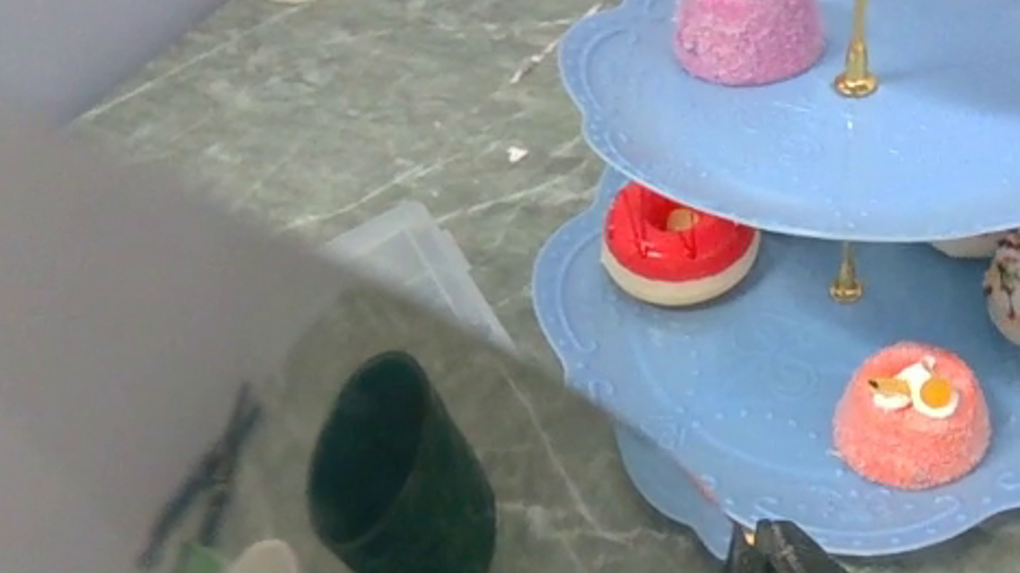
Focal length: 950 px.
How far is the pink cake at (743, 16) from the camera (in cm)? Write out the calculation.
Real span: about 5.1 cm
Endpoints: (676, 16), (820, 16)
Span in the image = 820 - 676 = 144 px
Depth = focal length * real span / span in the image = 950 * 5.1 / 144 = 33.6 cm
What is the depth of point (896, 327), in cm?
39.1
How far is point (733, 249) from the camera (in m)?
0.40
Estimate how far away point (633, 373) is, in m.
0.39
